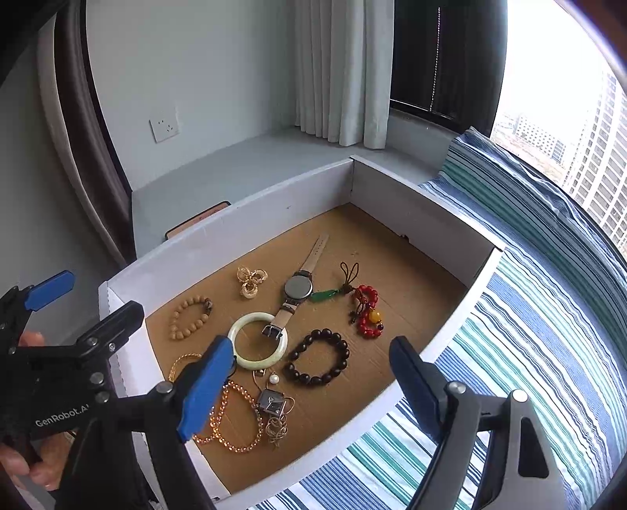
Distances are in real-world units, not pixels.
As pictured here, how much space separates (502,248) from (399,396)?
0.807 ft

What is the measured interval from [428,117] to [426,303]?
62.9cm

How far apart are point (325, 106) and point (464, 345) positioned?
743 millimetres

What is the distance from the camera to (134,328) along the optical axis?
11.9 centimetres

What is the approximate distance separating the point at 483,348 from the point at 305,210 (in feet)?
1.21

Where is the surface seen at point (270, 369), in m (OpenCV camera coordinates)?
(-0.052, 0.123, 0.278)

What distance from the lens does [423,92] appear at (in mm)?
576

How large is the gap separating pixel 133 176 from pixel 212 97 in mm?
372

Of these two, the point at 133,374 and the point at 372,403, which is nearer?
the point at 372,403

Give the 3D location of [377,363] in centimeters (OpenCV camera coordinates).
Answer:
(8.2, 11.6, 27.7)

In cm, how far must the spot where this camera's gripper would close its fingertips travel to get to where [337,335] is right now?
17.4

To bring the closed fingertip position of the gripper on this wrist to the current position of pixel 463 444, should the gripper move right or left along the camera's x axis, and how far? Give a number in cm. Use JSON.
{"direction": "right", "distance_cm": 4.4}

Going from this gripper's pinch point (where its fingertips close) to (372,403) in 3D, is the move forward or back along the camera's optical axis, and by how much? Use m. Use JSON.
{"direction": "forward", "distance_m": 0.039}

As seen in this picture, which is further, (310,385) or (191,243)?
(191,243)

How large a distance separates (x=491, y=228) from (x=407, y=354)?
505 millimetres

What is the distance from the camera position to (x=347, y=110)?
0.60 metres

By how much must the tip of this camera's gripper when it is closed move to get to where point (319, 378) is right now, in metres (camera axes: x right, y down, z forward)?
(0.007, 0.091, 0.135)

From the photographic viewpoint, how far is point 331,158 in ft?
2.01

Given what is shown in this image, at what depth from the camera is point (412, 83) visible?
1.908 feet

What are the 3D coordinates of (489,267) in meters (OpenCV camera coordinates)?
(0.218, -0.003, 0.239)

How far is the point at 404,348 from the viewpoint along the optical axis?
0.329ft

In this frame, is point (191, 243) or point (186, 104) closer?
point (191, 243)

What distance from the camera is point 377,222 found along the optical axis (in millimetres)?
424

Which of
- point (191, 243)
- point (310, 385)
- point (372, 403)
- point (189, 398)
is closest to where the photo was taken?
point (189, 398)

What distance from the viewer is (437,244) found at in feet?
1.14

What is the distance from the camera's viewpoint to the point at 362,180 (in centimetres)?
41.6

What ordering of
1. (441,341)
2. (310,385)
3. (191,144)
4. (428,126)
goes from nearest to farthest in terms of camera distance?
(441,341) → (310,385) → (428,126) → (191,144)
